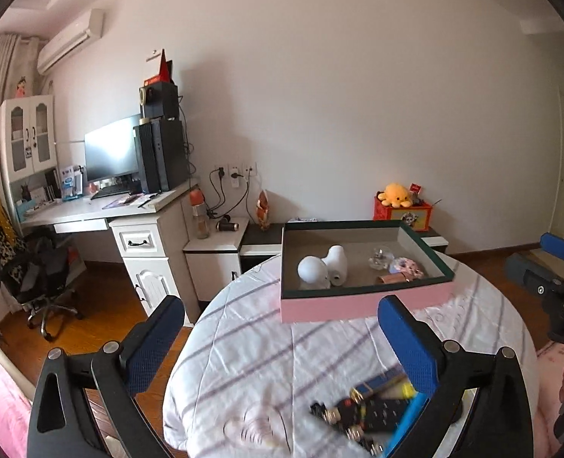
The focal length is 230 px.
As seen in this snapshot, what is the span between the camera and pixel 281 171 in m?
1.329

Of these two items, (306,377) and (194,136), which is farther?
(194,136)

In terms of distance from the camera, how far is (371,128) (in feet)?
3.995

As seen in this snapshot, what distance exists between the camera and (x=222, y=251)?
1.113m

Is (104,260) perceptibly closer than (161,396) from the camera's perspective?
No

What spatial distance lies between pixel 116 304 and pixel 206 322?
1.447m

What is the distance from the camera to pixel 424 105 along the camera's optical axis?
3.720 feet

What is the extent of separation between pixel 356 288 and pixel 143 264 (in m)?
1.020

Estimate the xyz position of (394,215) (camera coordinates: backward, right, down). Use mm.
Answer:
(-1204, 627, -75)

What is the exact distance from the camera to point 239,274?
1.165 meters

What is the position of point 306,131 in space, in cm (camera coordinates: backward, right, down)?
(-123.9, 13.9, -54.7)

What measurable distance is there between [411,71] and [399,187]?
0.784 meters

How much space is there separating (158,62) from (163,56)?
5.4 cm

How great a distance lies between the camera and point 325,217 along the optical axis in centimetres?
143.9

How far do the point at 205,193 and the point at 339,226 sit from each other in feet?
3.543

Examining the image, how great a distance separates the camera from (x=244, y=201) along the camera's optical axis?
4.582 ft

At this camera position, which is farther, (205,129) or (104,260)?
(104,260)

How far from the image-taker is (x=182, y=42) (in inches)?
39.80

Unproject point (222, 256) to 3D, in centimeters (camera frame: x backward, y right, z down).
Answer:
(-112.4, -29.2, 13.5)

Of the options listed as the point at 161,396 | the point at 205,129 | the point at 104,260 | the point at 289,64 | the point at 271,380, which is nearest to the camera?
the point at 271,380

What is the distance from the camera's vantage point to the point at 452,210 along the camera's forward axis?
1393 mm

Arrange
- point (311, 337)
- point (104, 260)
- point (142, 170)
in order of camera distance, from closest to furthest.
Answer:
1. point (311, 337)
2. point (142, 170)
3. point (104, 260)

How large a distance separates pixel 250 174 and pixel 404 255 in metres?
1.059
